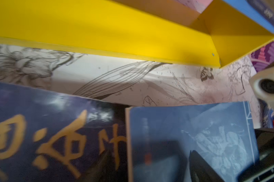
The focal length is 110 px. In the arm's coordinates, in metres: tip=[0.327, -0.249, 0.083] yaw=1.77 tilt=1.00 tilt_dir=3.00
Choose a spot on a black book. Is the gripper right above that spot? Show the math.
Black book: pixel (45, 142)
Where the gripper would land: (148, 157)
Offset right in the picture ~ -0.074 m
Offset up in the picture ~ 0.010 m
Picture right, in the arm's axes = (cos(yaw), sin(yaw)) = (cos(1.77), sin(1.77)) = (-0.198, 0.980)
Picture up, in the arm's axes = (-sin(yaw), cos(yaw)) = (-0.980, -0.198)
Move = offset right * picture right + offset up * picture up = -0.074 * (-0.198, 0.980) + 0.010 * (-0.980, -0.198) = (0.005, -0.074) m
Target = tip + move = (0.327, -0.249) + (0.005, -0.074) = (0.332, -0.323) m
Length of the move = sqrt(0.005**2 + (-0.074)**2) = 0.074 m
Lined up (within 0.02 m)? 0.074 >= 0.02, so no
